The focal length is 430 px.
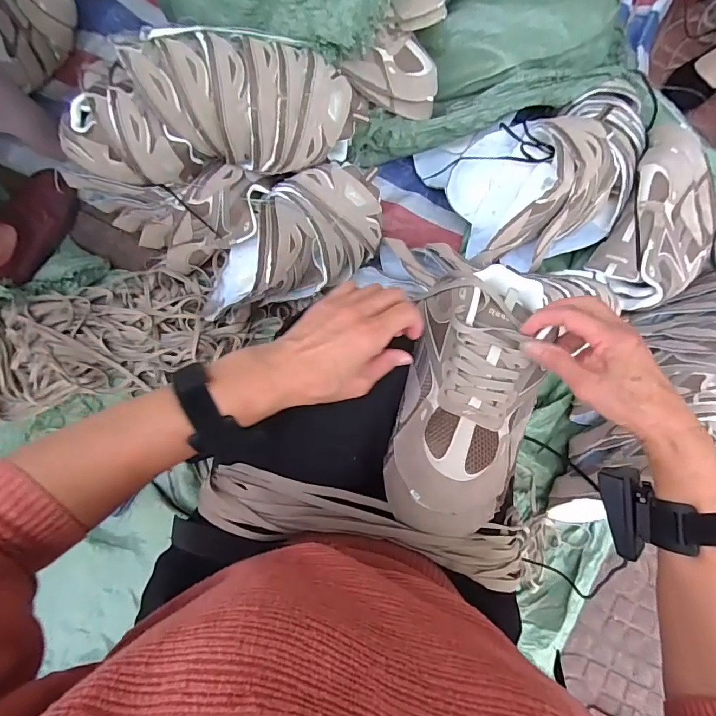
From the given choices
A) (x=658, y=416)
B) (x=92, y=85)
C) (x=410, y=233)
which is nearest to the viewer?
(x=658, y=416)

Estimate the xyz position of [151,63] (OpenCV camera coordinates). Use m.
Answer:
(-0.259, -0.370, 0.542)

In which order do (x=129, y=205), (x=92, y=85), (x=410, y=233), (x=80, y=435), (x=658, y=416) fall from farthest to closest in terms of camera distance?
(x=410, y=233), (x=129, y=205), (x=92, y=85), (x=658, y=416), (x=80, y=435)

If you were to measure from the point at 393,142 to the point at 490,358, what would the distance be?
1.645 feet

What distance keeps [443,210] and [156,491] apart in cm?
74.4

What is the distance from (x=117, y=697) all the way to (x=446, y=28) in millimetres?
840

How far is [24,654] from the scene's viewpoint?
218 millimetres

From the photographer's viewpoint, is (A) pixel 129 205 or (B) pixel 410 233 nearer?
(A) pixel 129 205

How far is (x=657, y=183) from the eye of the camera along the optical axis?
0.681 m

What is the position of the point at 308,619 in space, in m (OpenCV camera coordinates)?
(-0.024, 0.128, 0.211)

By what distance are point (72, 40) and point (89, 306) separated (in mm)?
482

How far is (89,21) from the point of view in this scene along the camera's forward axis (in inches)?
31.01

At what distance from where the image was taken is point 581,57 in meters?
0.709

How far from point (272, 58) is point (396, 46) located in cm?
19.7

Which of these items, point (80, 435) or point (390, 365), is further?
point (390, 365)

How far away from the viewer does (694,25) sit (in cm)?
85.2

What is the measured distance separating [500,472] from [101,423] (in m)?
0.326

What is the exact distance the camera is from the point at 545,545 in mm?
775

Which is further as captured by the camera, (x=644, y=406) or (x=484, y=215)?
(x=484, y=215)

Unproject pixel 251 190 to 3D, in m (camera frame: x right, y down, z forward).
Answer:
(-0.167, -0.260, 0.672)

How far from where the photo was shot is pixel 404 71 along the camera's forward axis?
655 millimetres

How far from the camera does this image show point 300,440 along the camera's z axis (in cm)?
38.1

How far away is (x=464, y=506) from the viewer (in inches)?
14.95
